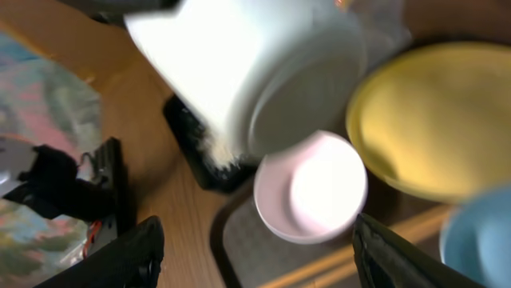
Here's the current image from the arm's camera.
**Question:** Tell me the sideways distance I'd have to cover to line up with the blue bowl at [476, 232].
**Answer:** right 17.3 cm

**Question:** Say whether the yellow plate at [428, 121] is less than 20 cm from the pincer tips. Return a boolean.
**Answer:** false

**Question:** What advance is still needed to bring the fingertips level with the blue bowl at [476, 232]?
**Answer:** 8.2 cm

